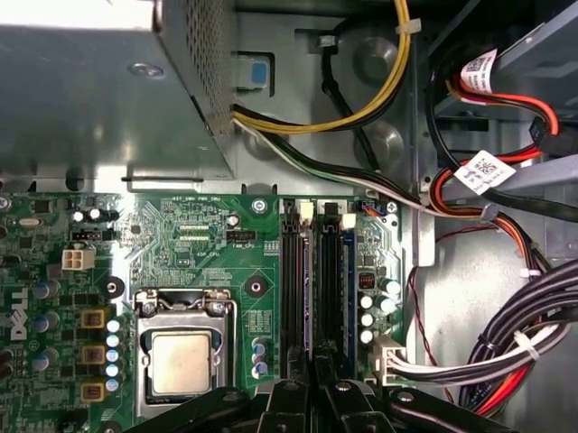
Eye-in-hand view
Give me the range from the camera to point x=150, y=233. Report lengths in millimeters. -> I'd estimate 189 millimeters.
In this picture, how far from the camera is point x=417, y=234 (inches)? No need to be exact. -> It's 8 inches away.
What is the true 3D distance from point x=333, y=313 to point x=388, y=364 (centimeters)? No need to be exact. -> Straight line: 4 centimeters.
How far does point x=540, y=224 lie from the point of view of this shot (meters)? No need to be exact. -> Roughly 0.17 meters.
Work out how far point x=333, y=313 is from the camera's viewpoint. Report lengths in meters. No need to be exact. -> 0.18 meters, roughly.
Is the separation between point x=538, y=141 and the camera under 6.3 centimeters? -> nope
